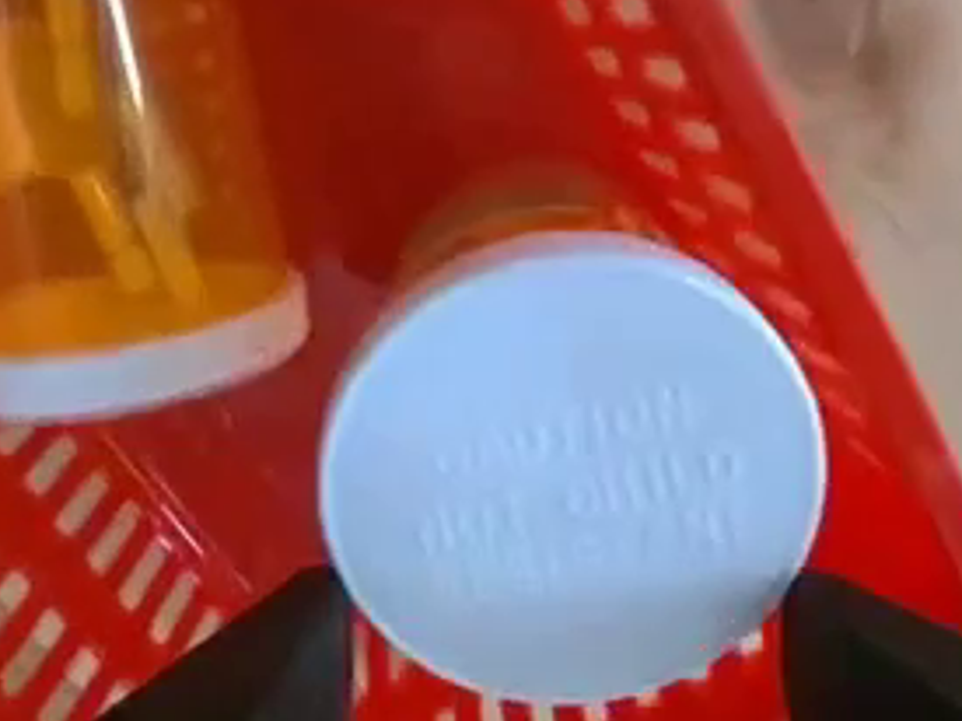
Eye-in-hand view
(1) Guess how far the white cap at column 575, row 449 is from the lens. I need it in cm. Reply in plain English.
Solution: 9.7 cm from the camera.
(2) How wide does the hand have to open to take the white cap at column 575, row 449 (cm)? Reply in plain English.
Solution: 4.3 cm or so.
